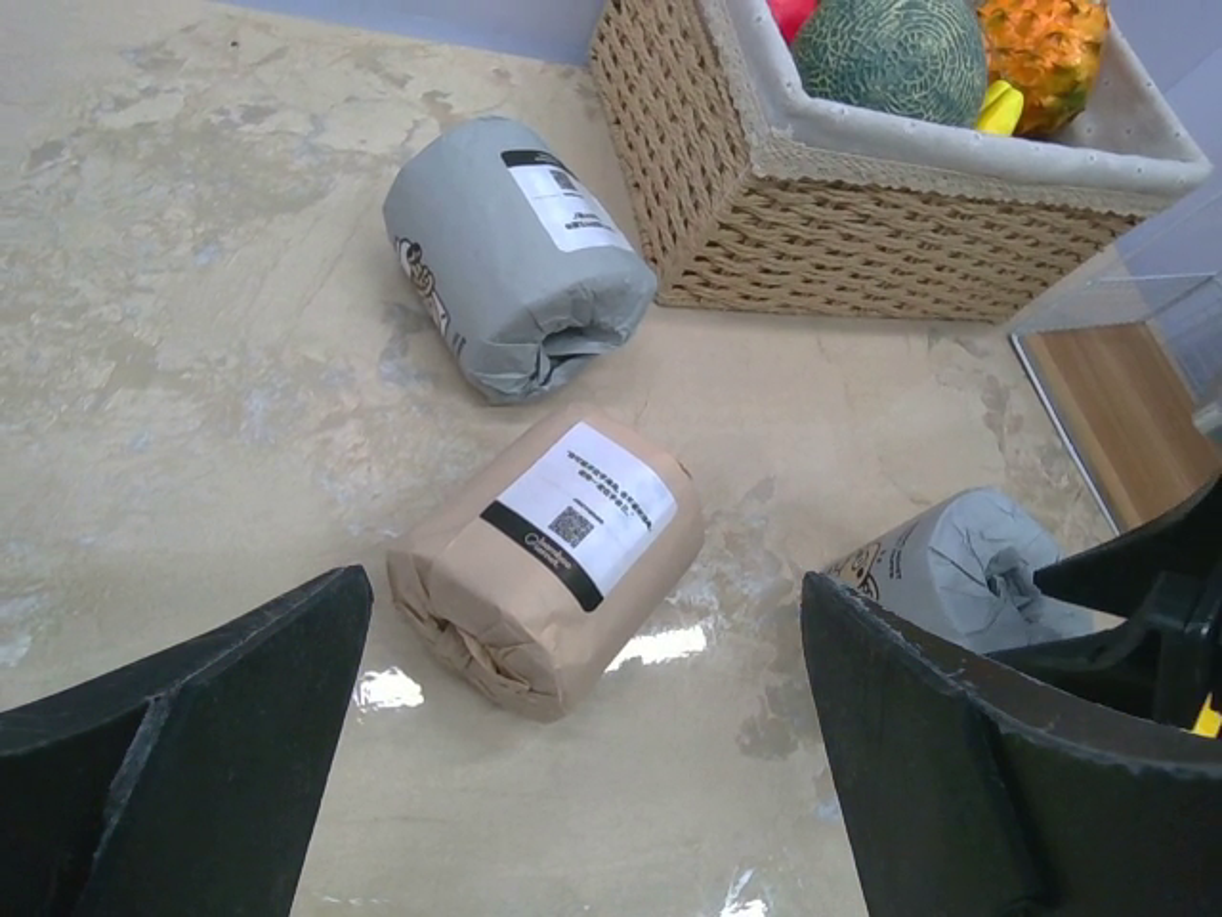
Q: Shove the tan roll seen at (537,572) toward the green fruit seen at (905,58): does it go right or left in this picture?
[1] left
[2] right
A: [2]
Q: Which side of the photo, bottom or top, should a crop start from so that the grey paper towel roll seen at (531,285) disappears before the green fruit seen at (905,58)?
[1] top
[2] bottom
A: [2]
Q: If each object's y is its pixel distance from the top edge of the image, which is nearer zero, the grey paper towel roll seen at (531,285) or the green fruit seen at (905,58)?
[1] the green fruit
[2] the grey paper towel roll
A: [1]
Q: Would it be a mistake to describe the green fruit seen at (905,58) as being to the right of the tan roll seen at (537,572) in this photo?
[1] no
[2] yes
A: [1]
